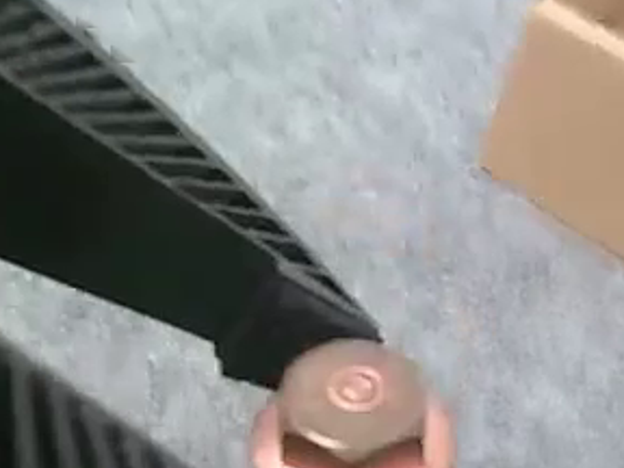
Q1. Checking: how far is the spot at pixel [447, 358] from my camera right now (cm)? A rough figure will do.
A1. roughly 29 cm

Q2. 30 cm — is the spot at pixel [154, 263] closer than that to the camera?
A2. yes

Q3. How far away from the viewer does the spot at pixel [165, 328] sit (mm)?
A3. roughly 281 mm

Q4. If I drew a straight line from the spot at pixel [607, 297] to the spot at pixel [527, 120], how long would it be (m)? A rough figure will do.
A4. roughly 0.06 m

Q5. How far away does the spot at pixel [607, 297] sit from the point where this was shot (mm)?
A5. roughly 310 mm

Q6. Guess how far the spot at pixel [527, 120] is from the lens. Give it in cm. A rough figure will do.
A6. roughly 32 cm

